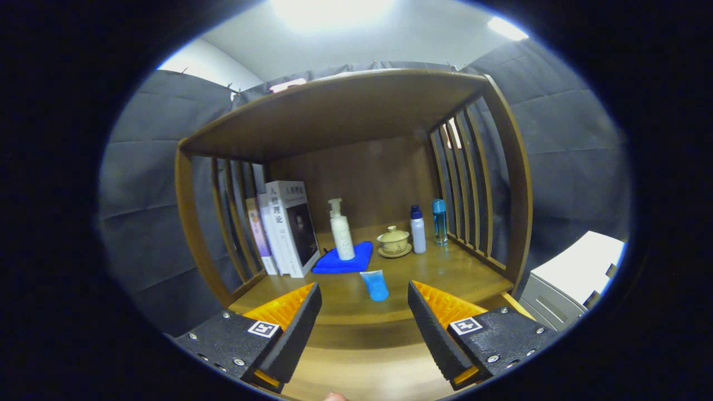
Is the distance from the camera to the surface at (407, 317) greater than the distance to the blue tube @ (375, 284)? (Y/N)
N
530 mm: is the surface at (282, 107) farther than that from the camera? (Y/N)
N
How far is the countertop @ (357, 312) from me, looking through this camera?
248 mm
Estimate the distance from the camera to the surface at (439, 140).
448 mm
